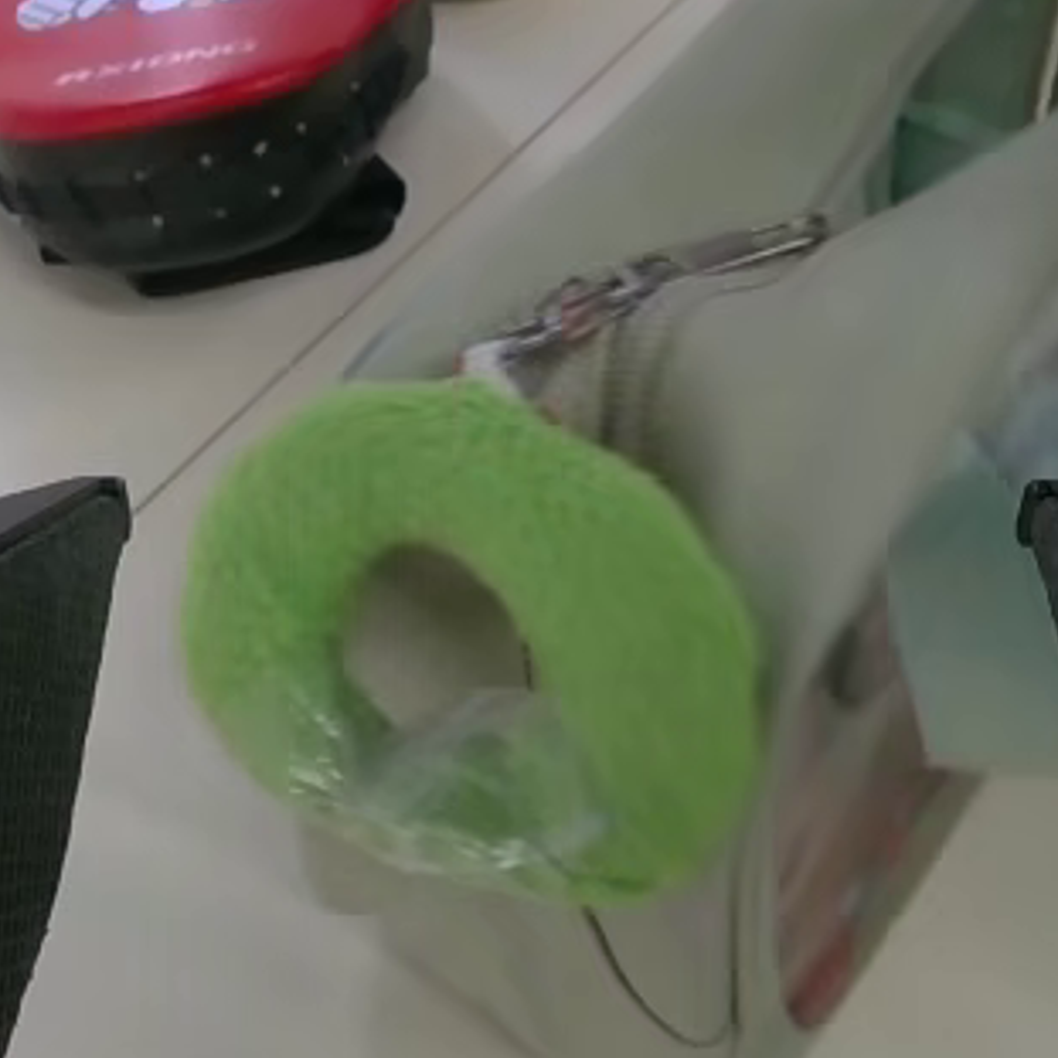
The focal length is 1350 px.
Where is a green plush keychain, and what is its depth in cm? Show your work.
Position in the image: (607, 801)
Endpoints: (216, 497), (749, 798)
Apparent span = √((749 - 216)² + (798 - 497)²) = 612 px
True span ≈ 7.1 cm
Distance = focal length × true span / apparent span = 1350 × 7.1 / 612 = 15.7 cm
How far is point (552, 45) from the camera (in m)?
0.530
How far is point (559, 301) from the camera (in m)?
0.179
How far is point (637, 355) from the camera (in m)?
0.167
